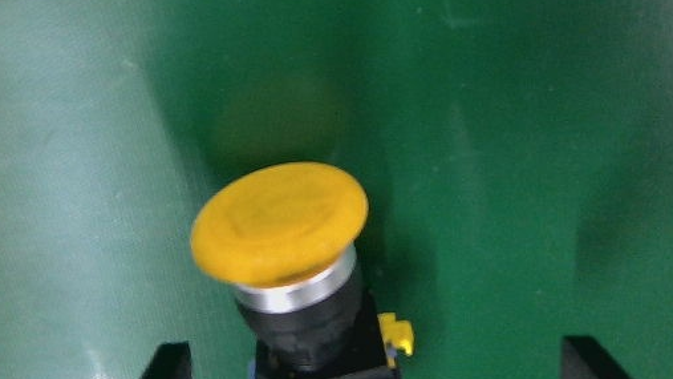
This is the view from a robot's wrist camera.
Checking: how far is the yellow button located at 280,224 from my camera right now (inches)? 5.1 inches
